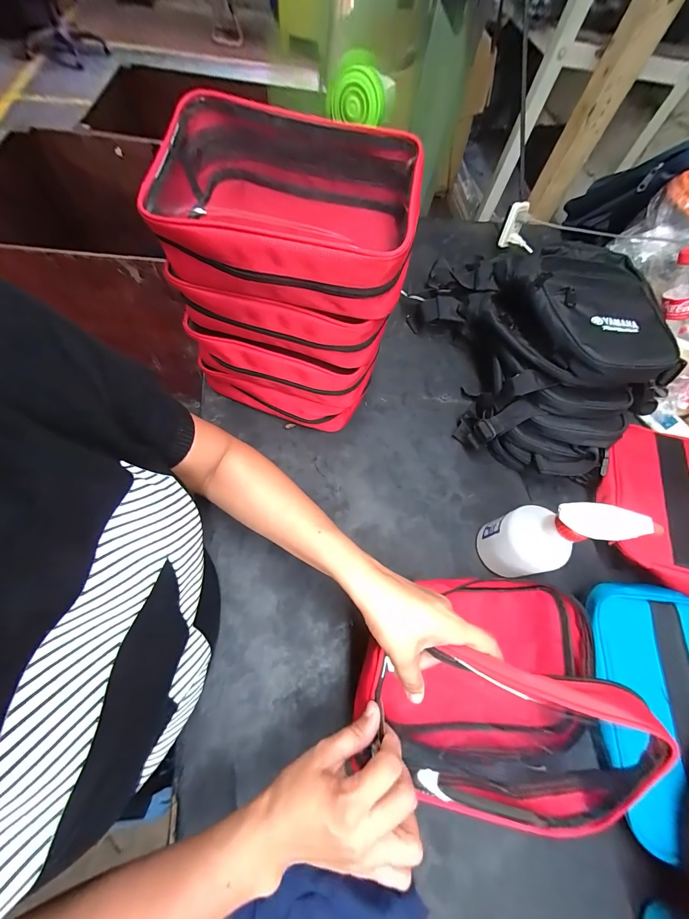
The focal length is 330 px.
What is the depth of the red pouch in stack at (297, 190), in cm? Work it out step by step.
Edges: (145, 176), (415, 235)
Actual span ≈ 27.7 cm
Apparent span = √((415 - 145)² + (235 - 176)²) = 276 px
Depth = focal length × actual span / apparent span = 330 × 27.7 / 276 = 33.1 cm
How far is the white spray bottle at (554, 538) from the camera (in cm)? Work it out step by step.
Edges: (475, 549), (652, 520)
Actual span ≈ 21.0 cm
Apparent span = √((652 - 475)² + (549 - 520)²) = 179 px
Depth = focal length × actual span / apparent span = 330 × 21.0 / 179 = 38.7 cm
